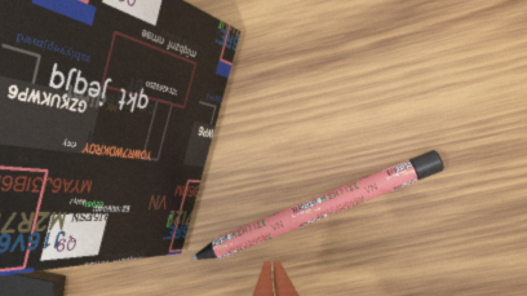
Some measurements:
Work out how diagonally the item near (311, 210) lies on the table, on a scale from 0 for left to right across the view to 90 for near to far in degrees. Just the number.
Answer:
23
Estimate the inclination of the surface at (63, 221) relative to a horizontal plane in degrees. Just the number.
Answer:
64
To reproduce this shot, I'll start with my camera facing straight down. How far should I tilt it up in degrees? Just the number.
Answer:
6
